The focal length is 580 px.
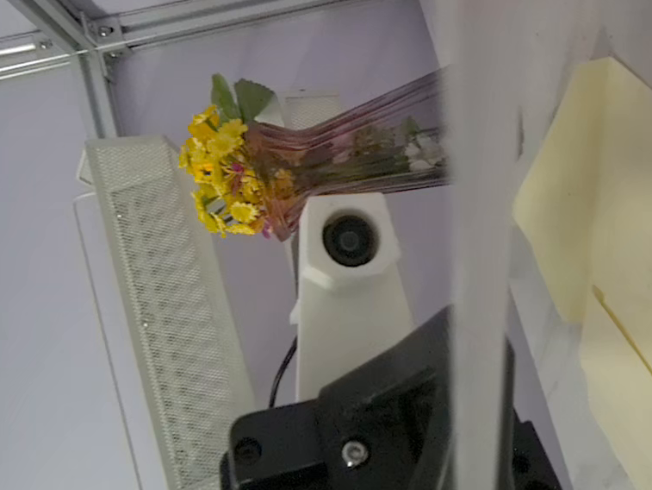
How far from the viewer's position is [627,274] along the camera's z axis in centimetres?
33.7

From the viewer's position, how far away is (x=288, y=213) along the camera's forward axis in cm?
48.5

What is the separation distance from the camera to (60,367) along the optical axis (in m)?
0.726

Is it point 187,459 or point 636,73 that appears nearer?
point 636,73

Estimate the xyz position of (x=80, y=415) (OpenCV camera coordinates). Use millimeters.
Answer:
(-252, 169, 721)

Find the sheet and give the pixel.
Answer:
[481, 135]

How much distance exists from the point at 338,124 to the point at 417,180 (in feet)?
0.255

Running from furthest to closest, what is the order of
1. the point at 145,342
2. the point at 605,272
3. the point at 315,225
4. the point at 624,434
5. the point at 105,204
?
1. the point at 145,342
2. the point at 105,204
3. the point at 624,434
4. the point at 605,272
5. the point at 315,225

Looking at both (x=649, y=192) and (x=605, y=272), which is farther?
(x=605, y=272)

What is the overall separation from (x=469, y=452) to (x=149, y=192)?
0.581 metres

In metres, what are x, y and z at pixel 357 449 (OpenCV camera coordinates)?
(0.011, 0.054, 0.170)

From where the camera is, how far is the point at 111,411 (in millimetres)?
718

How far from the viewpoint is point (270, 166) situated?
476mm

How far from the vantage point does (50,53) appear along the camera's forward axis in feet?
2.405

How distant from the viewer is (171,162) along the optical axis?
0.621 metres

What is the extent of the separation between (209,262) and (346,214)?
1.455 feet

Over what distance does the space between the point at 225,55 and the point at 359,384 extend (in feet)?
2.120

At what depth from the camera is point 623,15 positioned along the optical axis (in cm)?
26.6
